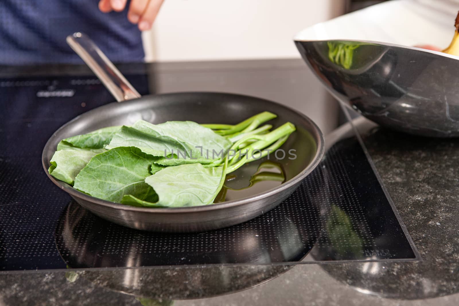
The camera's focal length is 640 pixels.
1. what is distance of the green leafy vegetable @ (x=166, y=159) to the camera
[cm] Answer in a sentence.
The green leafy vegetable @ (x=166, y=159) lies at roughly 67.0 cm from the camera.
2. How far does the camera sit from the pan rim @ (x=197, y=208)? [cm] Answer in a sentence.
In this image, the depth of the pan rim @ (x=197, y=208) is roughly 57.4 cm.
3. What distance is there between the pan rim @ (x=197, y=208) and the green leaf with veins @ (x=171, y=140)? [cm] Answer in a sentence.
A straight line from the pan rim @ (x=197, y=208) to the green leaf with veins @ (x=171, y=140) would be 14.3 cm long.
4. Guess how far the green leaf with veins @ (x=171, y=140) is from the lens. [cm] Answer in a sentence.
The depth at the green leaf with veins @ (x=171, y=140) is 69.8 cm.
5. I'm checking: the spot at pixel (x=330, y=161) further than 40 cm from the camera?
yes
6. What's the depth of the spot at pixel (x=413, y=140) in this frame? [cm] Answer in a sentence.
The spot at pixel (x=413, y=140) has a depth from the camera of 80.8 cm.
